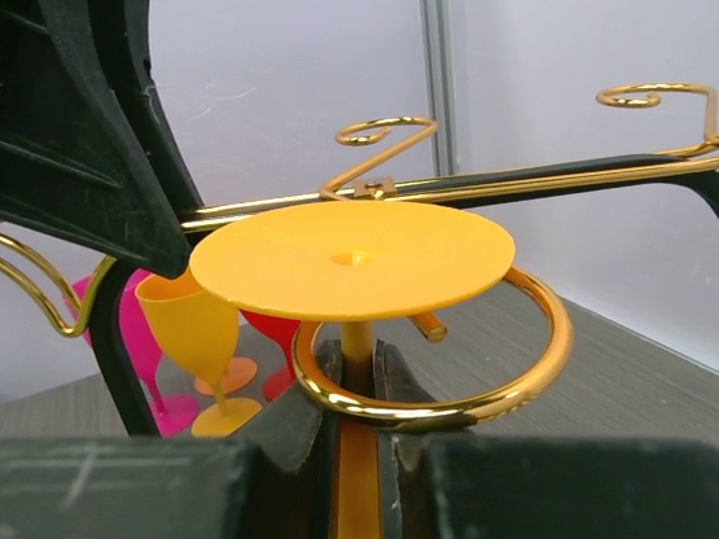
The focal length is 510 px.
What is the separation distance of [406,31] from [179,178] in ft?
2.101

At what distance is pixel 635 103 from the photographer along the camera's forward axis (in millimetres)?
269

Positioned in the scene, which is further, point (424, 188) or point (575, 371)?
point (575, 371)

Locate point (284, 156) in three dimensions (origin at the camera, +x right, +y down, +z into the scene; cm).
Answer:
(-10.7, -16.1, 73.5)

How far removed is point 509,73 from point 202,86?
0.396 m

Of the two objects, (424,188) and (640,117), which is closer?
(424,188)

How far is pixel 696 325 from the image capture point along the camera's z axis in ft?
1.689

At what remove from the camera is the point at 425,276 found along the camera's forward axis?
10.3cm

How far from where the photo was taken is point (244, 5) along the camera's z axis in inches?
25.81

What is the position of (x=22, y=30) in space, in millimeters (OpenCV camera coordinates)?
(-109, -77, 167)

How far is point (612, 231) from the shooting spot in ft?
1.916

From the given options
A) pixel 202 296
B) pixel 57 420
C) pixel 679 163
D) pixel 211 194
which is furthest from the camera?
pixel 211 194

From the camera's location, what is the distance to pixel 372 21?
28.56 inches

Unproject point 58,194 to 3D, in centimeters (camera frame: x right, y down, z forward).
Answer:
(-10.6, -2.6, 18.0)

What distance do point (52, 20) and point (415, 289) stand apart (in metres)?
0.146

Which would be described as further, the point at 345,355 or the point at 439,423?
the point at 345,355

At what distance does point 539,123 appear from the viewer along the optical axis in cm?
64.2

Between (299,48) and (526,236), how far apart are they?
406 millimetres

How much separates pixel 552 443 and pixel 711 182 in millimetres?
201

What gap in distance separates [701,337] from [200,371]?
1.654ft

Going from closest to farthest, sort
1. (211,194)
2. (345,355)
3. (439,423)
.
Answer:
(439,423)
(345,355)
(211,194)

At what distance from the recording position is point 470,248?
0.116 metres

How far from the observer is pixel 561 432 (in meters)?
0.442
